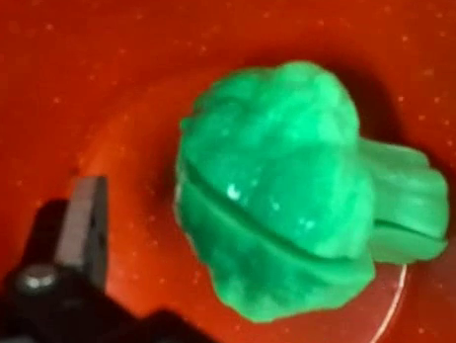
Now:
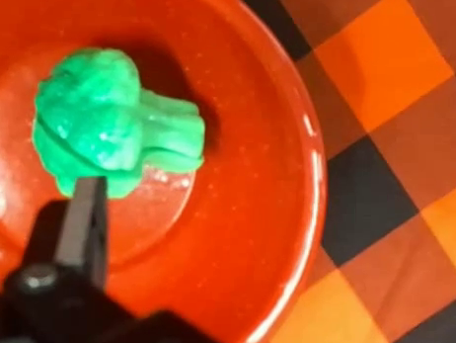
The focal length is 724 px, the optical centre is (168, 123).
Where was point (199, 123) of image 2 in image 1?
[438, 179]
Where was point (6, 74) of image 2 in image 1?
[116, 118]
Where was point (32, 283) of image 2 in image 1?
on the gripper
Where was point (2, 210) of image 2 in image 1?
hidden
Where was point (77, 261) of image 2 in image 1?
on the gripper
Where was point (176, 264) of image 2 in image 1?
out of view
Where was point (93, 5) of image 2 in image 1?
out of view
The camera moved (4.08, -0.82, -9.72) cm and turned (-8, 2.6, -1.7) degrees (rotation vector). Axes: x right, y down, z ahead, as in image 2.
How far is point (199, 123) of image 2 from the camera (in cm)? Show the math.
Match in image 1: (438, 179)
Lens distortion: small
Without the rotation = (438, 179) rotated by (8, -2.6, 1.7) degrees = (400, 85)
Disparity in x = 400 - 199 = 201 px
Pixels from centre = 400 - 168 = 232 px
Depth = (focal length × move right - pixels from centre × move ahead) / disparity = (724 × 4.08 - 232 × (-9.72)) / 201 = (2953.92 - (-2255.04)) / 201 = 5208.96 / 201 = 25.9 cm
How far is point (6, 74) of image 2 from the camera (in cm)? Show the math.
Match in image 1: (116, 118)
Lens distortion: small
Without the rotation = (116, 118) rotated by (8, -2.6, 1.7) degrees = (84, 14)
Disparity in x = 84 - 6 = 78 px
Pixels from centre = 84 - 168 = -84 px
Depth = (focal length × move right - pixels from centre × move ahead) / disparity = (724 × 4.08 - (-84) × (-9.72)) / 78 = (2953.92 - 816.48) / 78 = 2137.44 / 78 = 27.4 cm
